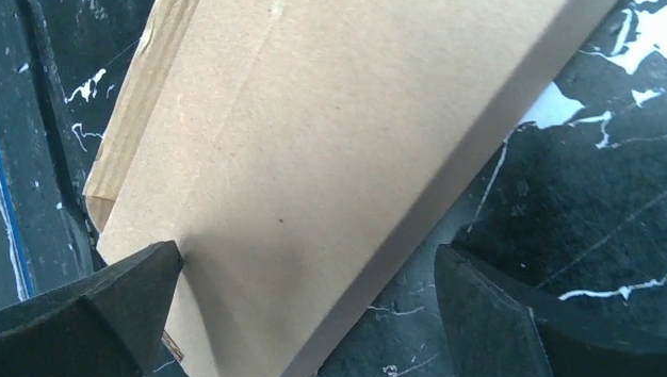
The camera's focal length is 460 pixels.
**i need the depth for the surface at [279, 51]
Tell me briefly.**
Close to 12.9 cm.

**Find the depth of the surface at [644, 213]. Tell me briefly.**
12.8 cm.

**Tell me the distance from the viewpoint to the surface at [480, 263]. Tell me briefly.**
12.1 cm from the camera.

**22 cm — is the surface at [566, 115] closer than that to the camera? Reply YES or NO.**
YES.

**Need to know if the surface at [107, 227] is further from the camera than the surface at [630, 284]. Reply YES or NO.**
YES.

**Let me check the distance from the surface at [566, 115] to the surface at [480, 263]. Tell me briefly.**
My estimate is 5.3 cm.

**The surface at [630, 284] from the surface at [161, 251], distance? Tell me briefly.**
Approximately 13.6 cm.

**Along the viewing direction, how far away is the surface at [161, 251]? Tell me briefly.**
Close to 13.6 cm.

